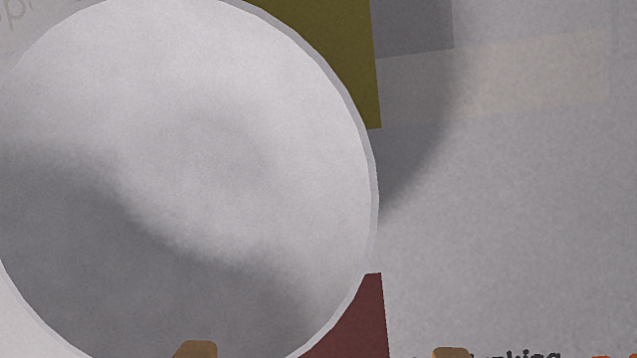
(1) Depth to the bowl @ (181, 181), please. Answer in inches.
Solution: Its depth is about 7.2 in.
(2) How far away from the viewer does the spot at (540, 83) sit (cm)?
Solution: Approximately 17.0 cm.
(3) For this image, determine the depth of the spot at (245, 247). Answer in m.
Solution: Depth: 0.186 m.
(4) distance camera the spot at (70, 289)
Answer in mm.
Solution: Approximately 175 mm.
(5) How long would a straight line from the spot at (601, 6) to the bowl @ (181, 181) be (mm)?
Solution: About 200 mm.
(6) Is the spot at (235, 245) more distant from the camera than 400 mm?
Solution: no
